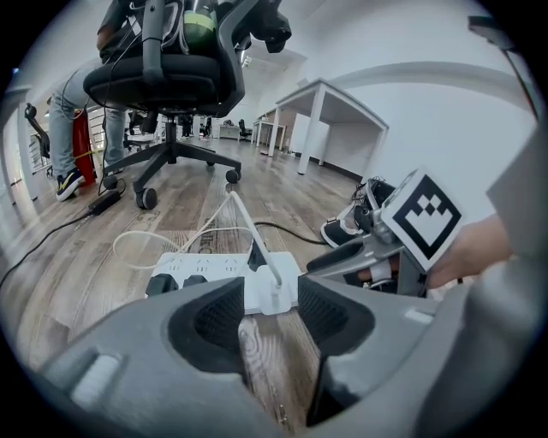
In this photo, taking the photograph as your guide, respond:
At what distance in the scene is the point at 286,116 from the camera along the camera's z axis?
3140 millimetres

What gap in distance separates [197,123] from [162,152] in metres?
5.769

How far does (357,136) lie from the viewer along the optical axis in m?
1.351

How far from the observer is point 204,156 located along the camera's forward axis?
493mm

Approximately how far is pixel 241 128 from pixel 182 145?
20.412 ft

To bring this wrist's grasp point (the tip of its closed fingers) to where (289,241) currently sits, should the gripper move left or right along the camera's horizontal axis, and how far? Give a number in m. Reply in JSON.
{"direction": "right", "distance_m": 0.031}

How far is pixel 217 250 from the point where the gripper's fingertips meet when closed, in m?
0.176

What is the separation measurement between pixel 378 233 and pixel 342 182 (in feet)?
4.051

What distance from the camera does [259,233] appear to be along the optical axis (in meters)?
0.307

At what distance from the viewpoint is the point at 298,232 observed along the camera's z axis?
343mm

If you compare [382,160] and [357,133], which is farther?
[357,133]

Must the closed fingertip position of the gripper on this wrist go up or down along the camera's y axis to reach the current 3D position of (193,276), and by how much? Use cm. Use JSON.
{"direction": "down", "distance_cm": 2.1}

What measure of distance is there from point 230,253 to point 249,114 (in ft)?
22.974

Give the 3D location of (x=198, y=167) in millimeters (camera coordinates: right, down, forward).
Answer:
(-477, -312, 725)

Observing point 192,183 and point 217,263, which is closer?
point 217,263

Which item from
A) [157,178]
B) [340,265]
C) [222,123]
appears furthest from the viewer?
[222,123]

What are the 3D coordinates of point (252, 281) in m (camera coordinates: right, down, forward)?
(-0.030, 0.094, 0.171)

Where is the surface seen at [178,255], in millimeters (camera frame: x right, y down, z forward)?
(-151, 62, 174)

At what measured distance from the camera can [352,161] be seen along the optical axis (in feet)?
4.951

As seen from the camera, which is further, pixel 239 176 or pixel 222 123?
pixel 222 123

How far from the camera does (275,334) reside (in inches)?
5.33

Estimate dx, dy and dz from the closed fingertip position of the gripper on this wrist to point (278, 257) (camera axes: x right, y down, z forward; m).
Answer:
(0.001, 0.017, 0.107)

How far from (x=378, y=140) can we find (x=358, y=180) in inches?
21.09

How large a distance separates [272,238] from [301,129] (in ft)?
9.380

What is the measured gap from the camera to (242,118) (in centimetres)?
515.1

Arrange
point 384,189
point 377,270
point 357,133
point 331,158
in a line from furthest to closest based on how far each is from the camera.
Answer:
point 331,158 > point 357,133 > point 384,189 > point 377,270

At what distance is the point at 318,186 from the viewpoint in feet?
2.593
